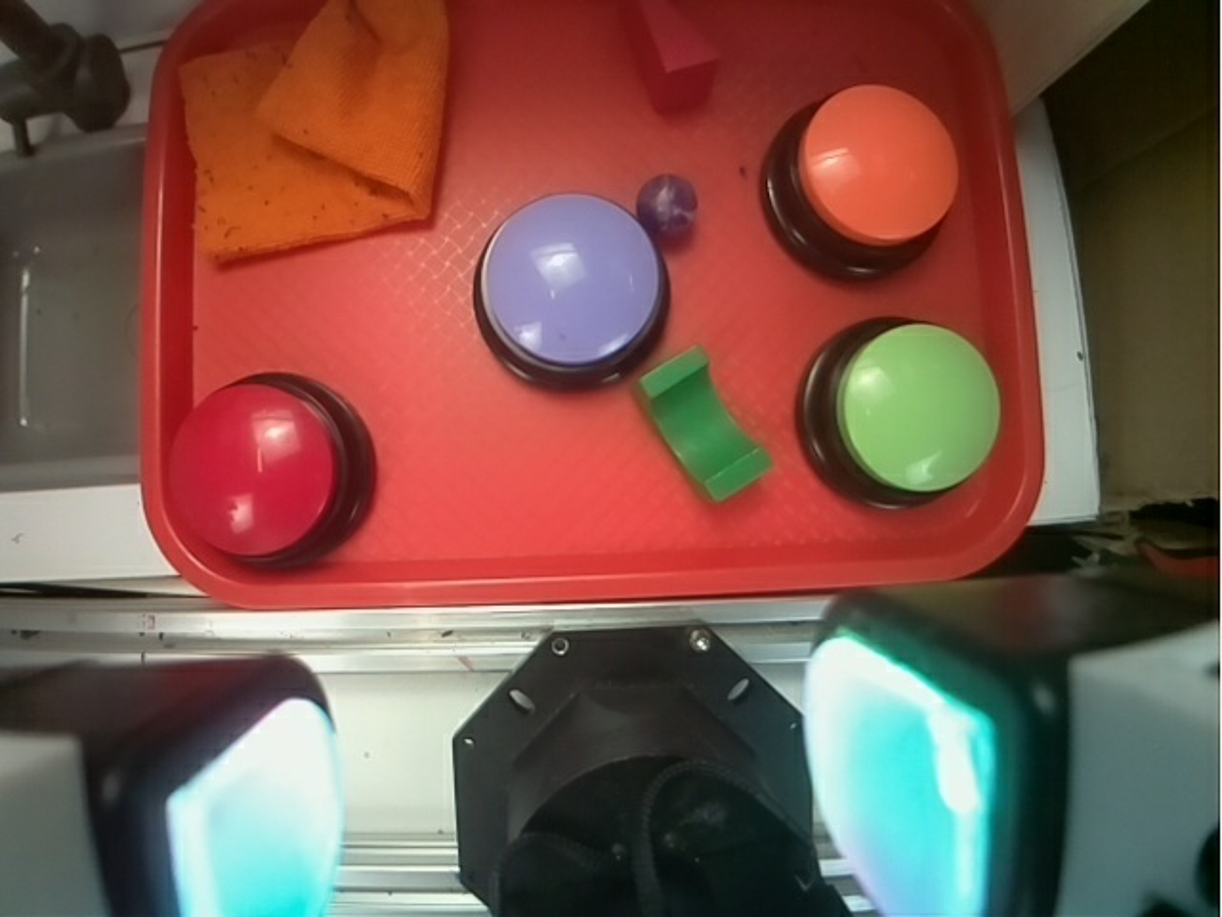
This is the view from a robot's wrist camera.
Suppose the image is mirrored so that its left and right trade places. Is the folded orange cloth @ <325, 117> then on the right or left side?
right
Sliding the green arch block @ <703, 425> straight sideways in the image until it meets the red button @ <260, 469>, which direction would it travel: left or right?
left
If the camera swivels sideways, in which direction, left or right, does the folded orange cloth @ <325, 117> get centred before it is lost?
left
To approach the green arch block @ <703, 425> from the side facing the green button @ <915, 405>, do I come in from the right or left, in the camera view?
right
